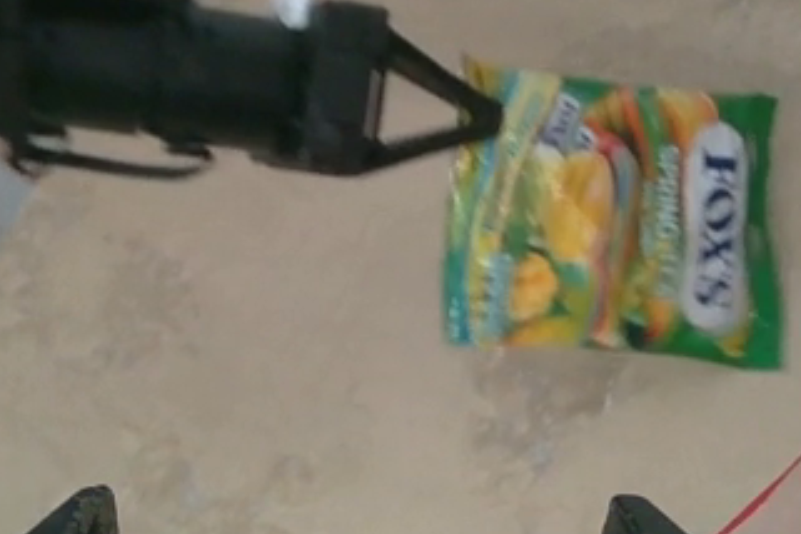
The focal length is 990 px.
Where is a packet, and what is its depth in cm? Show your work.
Location: (622, 243)
Endpoints: (608, 348), (631, 87)
Apparent size = sqrt((631 - 608)^2 + (348 - 87)^2) = 262 px
Real size ≈ 12.3 cm
Distance from the camera = focal length * real size / apparent size = 990 * 12.3 / 262 = 46.5 cm
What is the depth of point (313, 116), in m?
0.373
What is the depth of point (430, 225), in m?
0.625
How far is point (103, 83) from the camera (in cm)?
36.5
